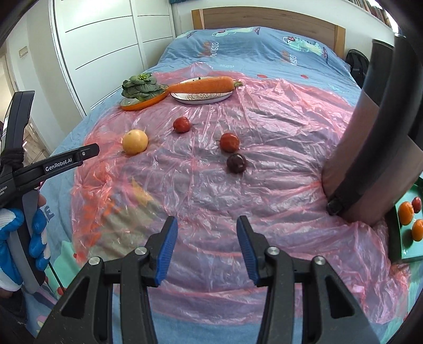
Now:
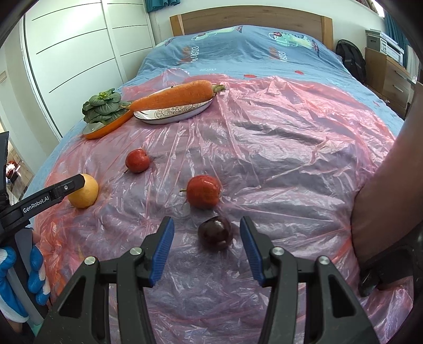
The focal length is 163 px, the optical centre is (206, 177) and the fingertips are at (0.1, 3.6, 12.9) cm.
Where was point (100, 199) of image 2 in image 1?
[151, 147]
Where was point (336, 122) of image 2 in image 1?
[319, 115]
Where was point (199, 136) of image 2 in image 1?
[225, 114]
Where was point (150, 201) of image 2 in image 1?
[194, 147]
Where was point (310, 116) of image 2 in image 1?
[301, 110]
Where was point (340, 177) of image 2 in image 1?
[314, 146]
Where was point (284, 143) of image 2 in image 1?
[279, 123]
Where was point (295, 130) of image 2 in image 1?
[288, 117]
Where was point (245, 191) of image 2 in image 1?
[253, 145]
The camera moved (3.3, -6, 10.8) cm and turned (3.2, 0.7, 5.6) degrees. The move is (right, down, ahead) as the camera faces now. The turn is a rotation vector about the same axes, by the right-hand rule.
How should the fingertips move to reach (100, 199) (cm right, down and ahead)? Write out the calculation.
Same point in image 1: (151, 147)
Lens distortion: too large to triangulate
Depth ~ 18.5 cm
Right of the camera ~ -14.3 cm
Down from the camera ~ 2.9 cm
Offset = (right, down, depth) - fingertips = (-14.3, 2.9, 18.5) - (0.1, 3.6, 12.9) = (-14.4, -0.7, 5.6) cm
Would closing now pinch that exact spot? no
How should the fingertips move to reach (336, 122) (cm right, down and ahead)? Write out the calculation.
Same point in image 1: (319, 115)
Lens distortion: too large to triangulate
Depth ~ 18.8 cm
Right of the camera ~ 20.9 cm
Down from the camera ~ -8.9 cm
Offset = (right, down, depth) - fingertips = (20.9, -8.9, 18.8) - (0.1, 3.6, 12.9) = (20.8, -12.5, 5.9) cm
Would closing now pinch that exact spot? no
